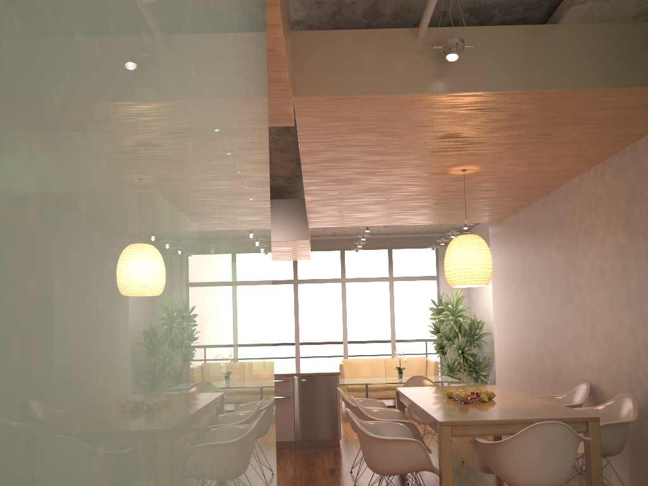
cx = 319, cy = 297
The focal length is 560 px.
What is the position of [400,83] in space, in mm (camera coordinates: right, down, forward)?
(475, -1260, 3298)

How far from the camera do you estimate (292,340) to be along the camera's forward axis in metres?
11.9

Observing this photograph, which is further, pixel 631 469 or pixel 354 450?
pixel 354 450

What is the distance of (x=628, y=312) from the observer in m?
4.47

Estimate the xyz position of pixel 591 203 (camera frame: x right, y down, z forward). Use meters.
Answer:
(2.44, -0.84, 5.02)

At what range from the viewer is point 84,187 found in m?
0.27

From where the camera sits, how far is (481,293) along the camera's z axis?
35.9 ft

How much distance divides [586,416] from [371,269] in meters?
8.48

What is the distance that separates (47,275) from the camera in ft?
0.77

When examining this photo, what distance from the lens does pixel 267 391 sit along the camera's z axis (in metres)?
1.18

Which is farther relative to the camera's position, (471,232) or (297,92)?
(471,232)

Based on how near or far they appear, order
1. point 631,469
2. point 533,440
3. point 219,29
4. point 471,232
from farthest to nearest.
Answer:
point 471,232
point 631,469
point 533,440
point 219,29

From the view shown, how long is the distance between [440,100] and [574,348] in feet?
10.4

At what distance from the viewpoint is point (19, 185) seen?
0.21 metres

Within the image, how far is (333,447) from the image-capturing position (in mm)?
6686

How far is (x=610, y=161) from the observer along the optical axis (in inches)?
184

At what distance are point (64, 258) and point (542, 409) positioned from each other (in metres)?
4.17

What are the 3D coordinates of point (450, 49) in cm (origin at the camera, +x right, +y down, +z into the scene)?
(74, -140, 314)

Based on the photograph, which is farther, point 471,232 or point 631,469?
point 471,232

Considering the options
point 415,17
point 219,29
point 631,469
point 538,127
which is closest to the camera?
point 219,29

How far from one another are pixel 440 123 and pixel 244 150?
3.18 metres

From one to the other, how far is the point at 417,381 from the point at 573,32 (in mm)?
3967

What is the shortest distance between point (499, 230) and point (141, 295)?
7687 mm
